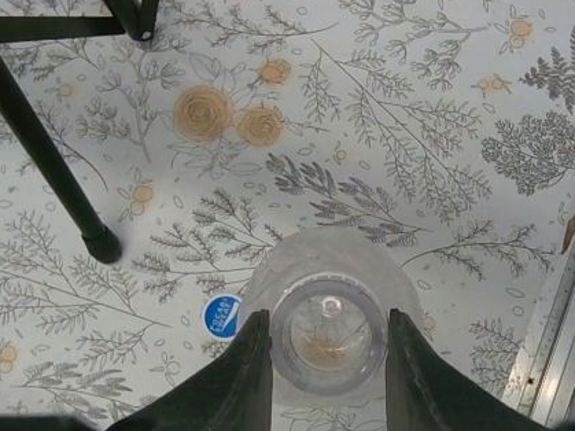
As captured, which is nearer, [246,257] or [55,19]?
[55,19]

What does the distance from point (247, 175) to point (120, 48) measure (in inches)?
5.07

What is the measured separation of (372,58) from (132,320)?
0.230m

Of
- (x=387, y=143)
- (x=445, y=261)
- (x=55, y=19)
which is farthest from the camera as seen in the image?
(x=387, y=143)

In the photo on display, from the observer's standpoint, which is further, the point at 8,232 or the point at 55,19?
the point at 8,232

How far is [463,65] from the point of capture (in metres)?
0.353

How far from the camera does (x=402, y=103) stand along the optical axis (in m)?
0.352

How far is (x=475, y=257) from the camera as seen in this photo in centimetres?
32.3

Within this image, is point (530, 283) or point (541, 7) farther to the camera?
point (541, 7)

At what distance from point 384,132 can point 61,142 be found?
0.706ft

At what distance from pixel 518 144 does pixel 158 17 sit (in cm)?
25.8

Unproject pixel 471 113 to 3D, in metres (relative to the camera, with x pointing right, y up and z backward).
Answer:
(0.119, 0.066, -0.345)

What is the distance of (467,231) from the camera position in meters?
0.327

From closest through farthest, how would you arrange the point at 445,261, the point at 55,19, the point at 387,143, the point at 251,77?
1. the point at 55,19
2. the point at 445,261
3. the point at 387,143
4. the point at 251,77

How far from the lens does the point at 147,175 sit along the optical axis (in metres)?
0.364

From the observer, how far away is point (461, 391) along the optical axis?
85 millimetres

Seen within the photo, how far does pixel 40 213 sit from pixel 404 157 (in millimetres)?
239

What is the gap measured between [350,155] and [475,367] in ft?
0.501

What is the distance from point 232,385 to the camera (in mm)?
91

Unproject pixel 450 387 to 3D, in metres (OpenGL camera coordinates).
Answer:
(0.027, -0.029, -0.086)

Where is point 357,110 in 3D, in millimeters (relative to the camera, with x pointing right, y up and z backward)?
(46, 68, -355)

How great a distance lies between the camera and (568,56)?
0.345 meters

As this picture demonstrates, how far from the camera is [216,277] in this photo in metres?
0.342
